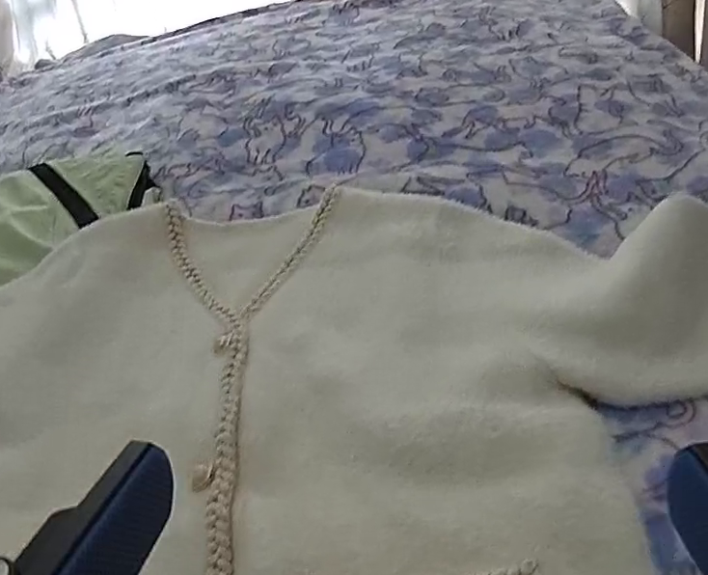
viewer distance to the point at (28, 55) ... 136.8 cm
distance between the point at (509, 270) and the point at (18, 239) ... 54.8 cm
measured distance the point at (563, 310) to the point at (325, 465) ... 21.9 cm
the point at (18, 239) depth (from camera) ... 61.9 cm
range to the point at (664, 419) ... 36.8 cm
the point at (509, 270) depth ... 49.8 cm
